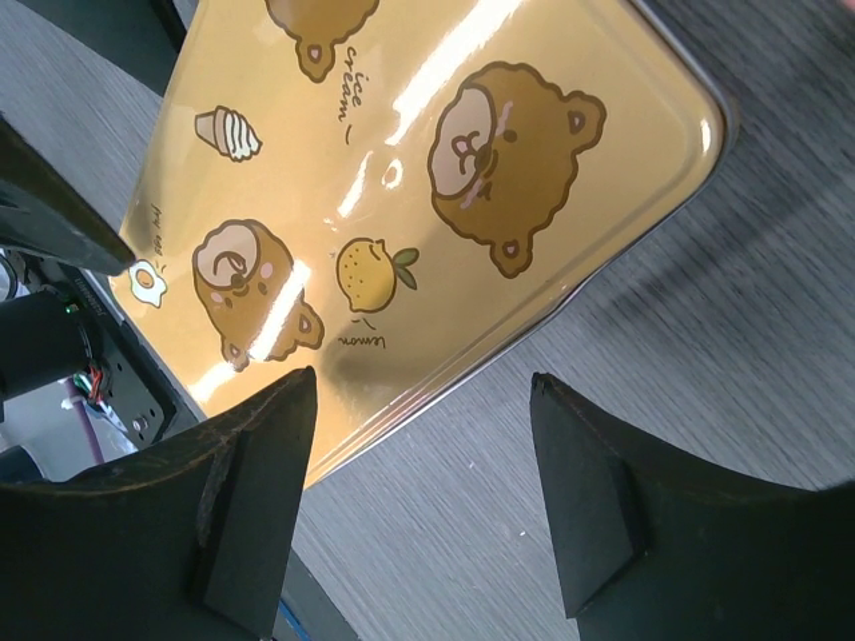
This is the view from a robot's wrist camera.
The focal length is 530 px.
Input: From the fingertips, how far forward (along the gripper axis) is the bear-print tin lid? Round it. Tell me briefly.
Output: 2 cm from the fingertips.
